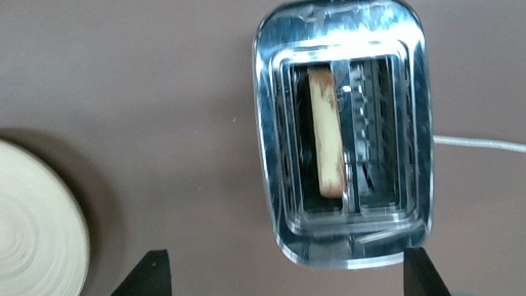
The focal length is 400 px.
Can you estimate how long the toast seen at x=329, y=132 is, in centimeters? 10.8 centimeters.
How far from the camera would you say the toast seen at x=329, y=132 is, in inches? 12.5 inches.
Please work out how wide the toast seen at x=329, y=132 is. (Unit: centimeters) 2.1 centimeters.
